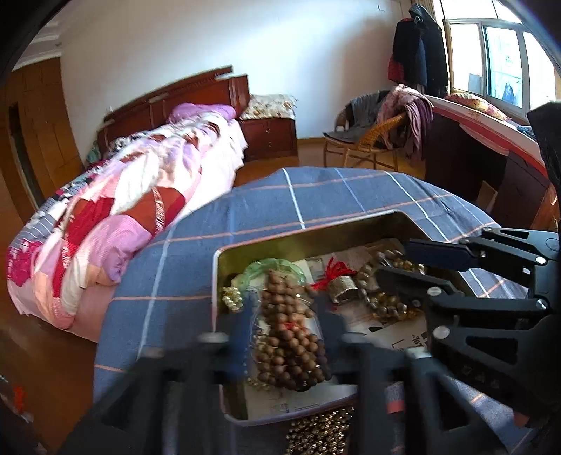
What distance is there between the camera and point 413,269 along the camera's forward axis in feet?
0.55

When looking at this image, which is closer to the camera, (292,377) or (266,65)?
(292,377)

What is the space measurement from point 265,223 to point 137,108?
8.509 ft

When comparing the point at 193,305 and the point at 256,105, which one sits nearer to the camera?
the point at 193,305

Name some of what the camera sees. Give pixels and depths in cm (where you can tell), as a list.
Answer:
- tin box (315, 238): 20.8 cm
- brown wooden bead string (291, 336)

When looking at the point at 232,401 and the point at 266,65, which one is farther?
the point at 266,65

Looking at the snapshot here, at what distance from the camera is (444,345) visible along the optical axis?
0.06 meters

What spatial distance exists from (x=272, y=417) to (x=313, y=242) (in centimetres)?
15.9

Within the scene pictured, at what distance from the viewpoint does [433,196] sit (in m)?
0.28

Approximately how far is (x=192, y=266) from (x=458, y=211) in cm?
38.3

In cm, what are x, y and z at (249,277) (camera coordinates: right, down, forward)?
(-3.0, 3.3, 19.6)

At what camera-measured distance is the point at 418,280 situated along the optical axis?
0.10m

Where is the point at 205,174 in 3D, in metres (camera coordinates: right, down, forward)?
(-0.355, -0.311, 0.921)

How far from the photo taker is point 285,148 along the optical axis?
1984mm

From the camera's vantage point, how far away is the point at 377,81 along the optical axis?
1.78 meters

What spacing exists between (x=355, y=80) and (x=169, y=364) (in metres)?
2.66

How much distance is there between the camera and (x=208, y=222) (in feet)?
0.94

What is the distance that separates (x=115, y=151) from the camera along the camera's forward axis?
5.044 ft
